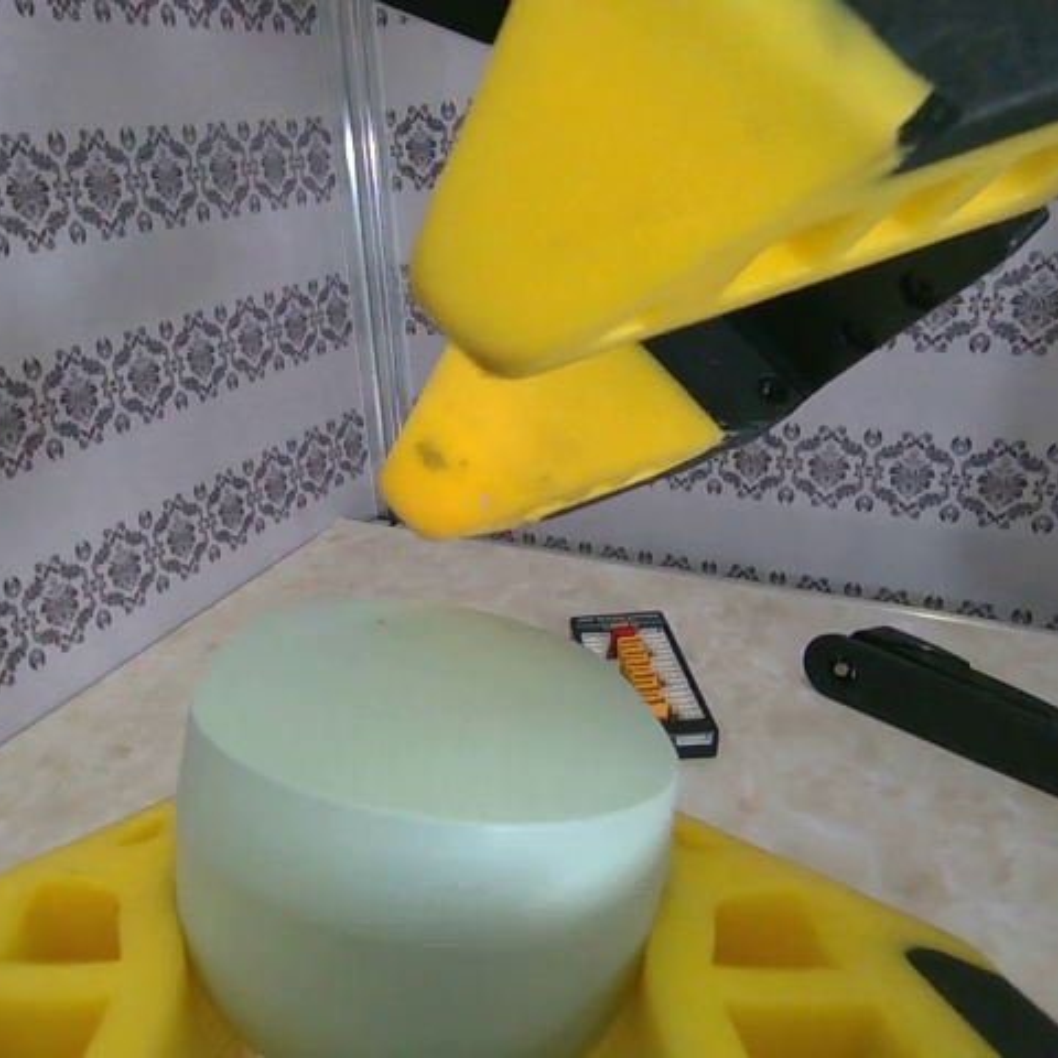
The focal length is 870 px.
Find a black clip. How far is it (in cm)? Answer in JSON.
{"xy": [887, 673], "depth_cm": 51.0}
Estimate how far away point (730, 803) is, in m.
0.469
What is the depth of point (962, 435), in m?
0.639
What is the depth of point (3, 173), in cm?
53.2
